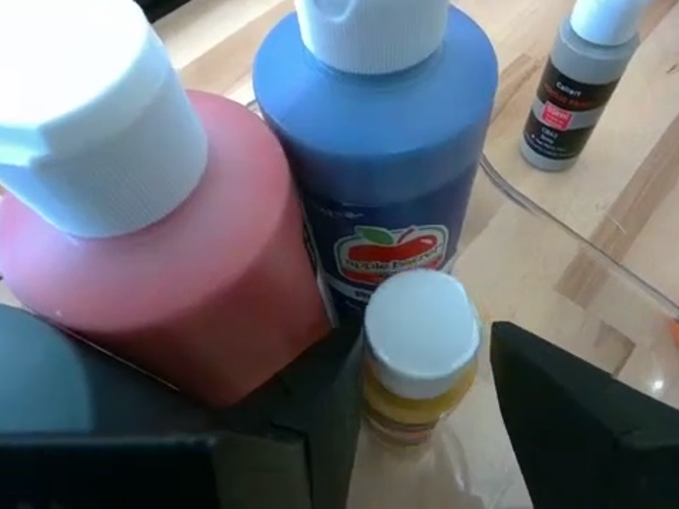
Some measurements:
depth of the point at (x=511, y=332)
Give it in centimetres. That's 9.4 centimetres.
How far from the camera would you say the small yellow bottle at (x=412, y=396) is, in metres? About 0.104 metres.
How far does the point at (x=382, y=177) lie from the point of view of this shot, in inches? 3.4 inches from the camera.
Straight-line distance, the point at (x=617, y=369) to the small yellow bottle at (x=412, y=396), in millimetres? Roughly 136 millimetres.
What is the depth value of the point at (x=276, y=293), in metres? About 0.086 metres from the camera.
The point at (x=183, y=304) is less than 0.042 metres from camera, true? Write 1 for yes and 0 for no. 0
